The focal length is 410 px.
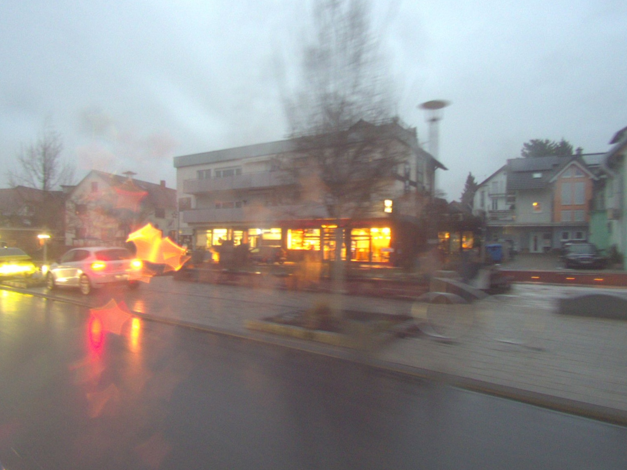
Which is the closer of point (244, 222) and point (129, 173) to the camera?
point (129, 173)

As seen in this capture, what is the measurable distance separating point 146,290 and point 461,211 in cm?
1074

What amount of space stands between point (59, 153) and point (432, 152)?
14.5 metres

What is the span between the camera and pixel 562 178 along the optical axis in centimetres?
4070

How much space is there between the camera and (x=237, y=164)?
3736 cm

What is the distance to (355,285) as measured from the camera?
11026 mm

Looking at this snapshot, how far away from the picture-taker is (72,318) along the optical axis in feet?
40.4

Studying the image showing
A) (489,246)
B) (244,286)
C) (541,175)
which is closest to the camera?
(244,286)

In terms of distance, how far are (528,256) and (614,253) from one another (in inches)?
631

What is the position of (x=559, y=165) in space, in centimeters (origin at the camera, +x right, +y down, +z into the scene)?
(2345, -648, 4043)

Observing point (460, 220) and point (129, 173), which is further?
point (129, 173)

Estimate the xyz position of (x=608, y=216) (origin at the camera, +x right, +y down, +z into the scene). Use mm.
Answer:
(20253, -1222, 29301)

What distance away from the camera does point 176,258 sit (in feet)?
73.7

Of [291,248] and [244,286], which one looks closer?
[244,286]

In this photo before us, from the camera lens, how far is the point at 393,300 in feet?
33.5

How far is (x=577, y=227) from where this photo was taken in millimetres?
40073

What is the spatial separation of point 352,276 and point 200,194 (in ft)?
98.8

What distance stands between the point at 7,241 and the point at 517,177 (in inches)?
1887

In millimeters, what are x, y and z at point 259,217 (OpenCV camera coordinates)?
(-4637, -1471, 34175)

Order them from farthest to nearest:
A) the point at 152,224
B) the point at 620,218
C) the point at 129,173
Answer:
the point at 152,224 → the point at 620,218 → the point at 129,173

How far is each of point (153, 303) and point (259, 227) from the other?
25.5m

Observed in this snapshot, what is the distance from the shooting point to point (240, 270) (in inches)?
564

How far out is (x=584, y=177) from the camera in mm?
39976
